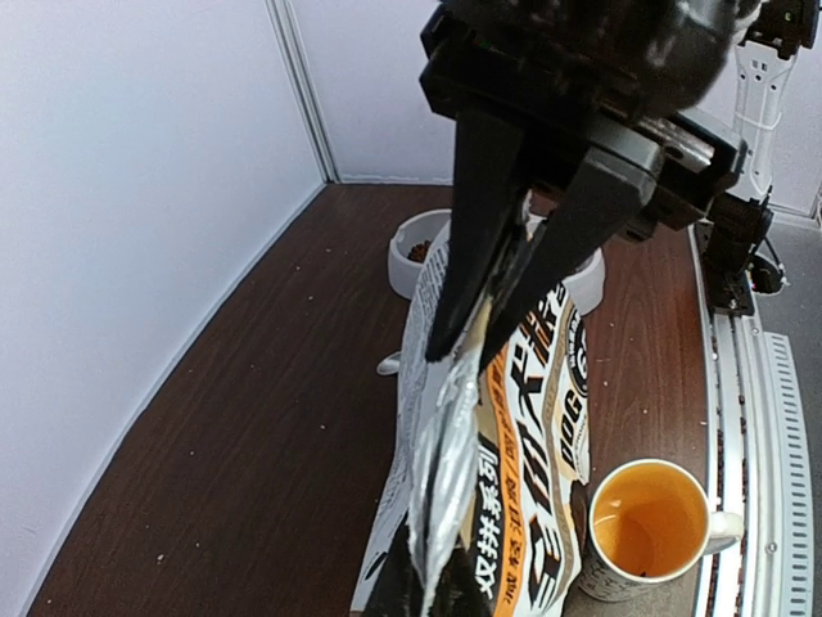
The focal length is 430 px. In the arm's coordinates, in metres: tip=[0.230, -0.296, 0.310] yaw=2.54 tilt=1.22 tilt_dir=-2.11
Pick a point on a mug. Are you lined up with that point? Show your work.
Mug: at (651, 521)
Spot straight below the gripper: below the image
Gap right in the image: about 0.149 m
Gap up in the image: about 0.072 m
Image right, in the arm's axes = (cos(yaw), sin(yaw)) = (cos(2.54), sin(2.54)) = (-0.824, 0.566)
Image up, in the arm's axes = (-sin(yaw), cos(yaw)) = (-0.566, -0.824)
Move = gap right * image right + gap up * image up = 0.149 * (-0.824, 0.566) + 0.072 * (-0.566, -0.824) = (-0.164, 0.025) m
Target = tip + move = (0.230, -0.296) + (-0.164, 0.025) = (0.066, -0.271) m
Length of the move = sqrt((-0.164)^2 + 0.025^2) = 0.166 m
Lined up (within 0.02 m)? 0.166 >= 0.02, so no
